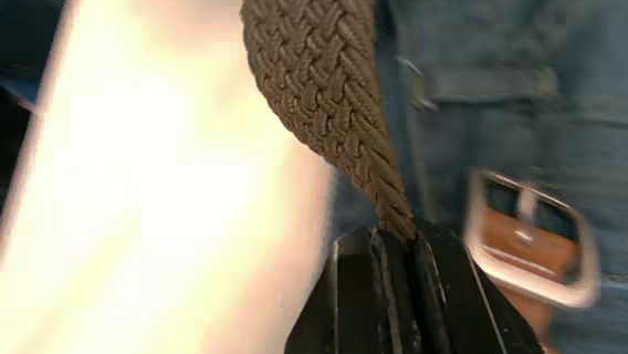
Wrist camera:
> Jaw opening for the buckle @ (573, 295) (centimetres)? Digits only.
4.1
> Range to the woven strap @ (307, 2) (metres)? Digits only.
0.079
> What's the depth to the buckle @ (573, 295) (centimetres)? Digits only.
12.0
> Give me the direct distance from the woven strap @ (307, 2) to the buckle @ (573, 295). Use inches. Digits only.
4.0
